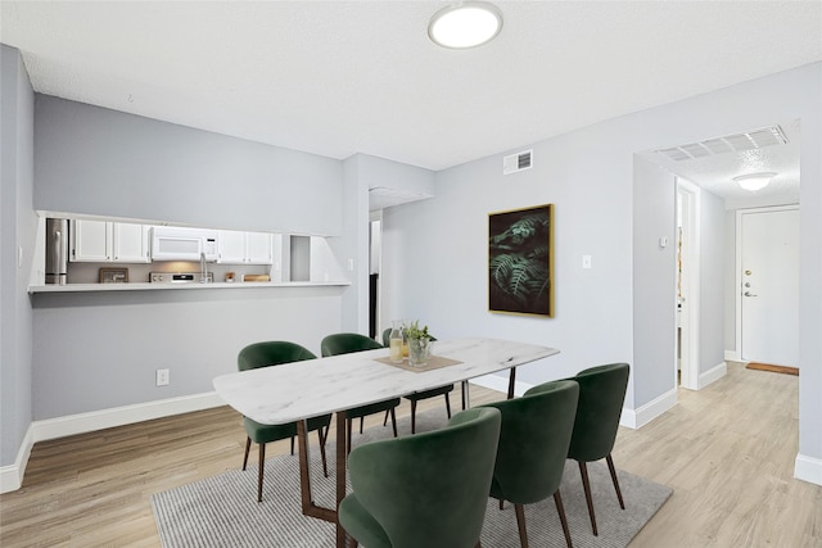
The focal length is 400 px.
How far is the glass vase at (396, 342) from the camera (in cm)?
226.0
